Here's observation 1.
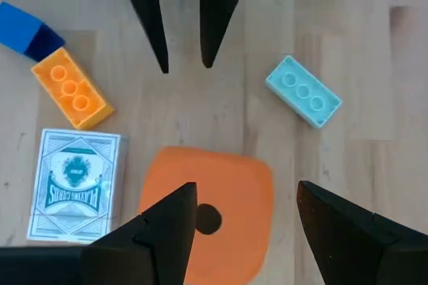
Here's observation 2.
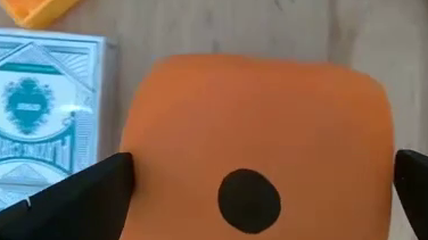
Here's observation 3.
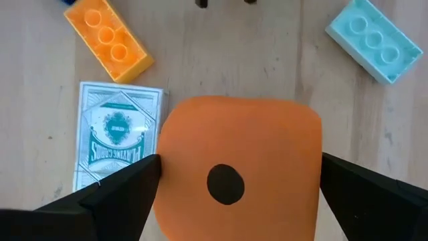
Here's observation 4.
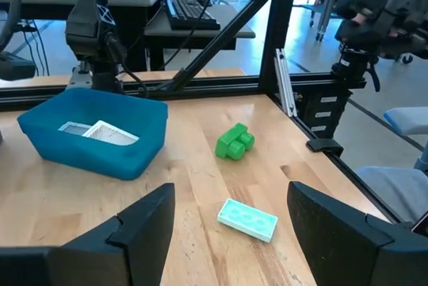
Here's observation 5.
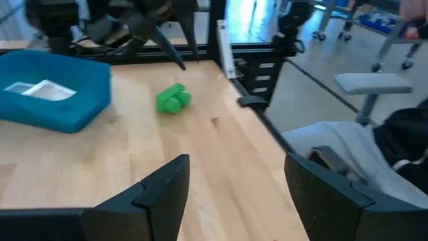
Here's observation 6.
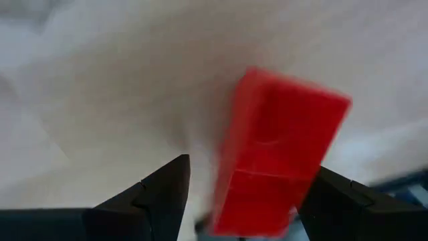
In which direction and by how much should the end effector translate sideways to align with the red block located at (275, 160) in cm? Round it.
Right 1 cm.
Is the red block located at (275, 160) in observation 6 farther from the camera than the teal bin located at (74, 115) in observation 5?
Nope.
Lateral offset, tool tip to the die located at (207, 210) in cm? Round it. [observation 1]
Left 2 cm.
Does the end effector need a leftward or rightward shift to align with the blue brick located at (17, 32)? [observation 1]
Left.
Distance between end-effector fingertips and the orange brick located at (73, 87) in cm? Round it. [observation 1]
18 cm.
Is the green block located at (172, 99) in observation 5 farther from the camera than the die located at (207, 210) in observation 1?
Yep.
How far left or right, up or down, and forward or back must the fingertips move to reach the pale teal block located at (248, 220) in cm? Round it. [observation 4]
Right 4 cm, down 13 cm, forward 15 cm.
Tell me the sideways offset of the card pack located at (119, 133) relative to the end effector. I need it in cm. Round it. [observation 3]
Left 8 cm.
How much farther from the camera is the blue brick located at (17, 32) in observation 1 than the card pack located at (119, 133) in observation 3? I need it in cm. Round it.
4 cm.
